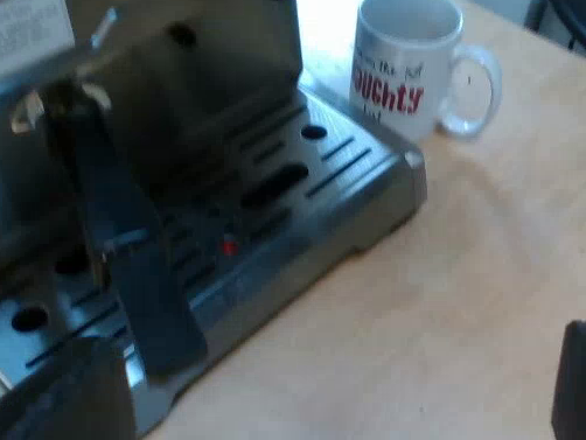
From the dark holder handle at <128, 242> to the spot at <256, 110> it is 28.2 cm.
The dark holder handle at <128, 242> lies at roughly 24.3 cm from the camera.
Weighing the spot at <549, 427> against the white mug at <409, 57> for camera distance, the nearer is the spot at <549, 427>.
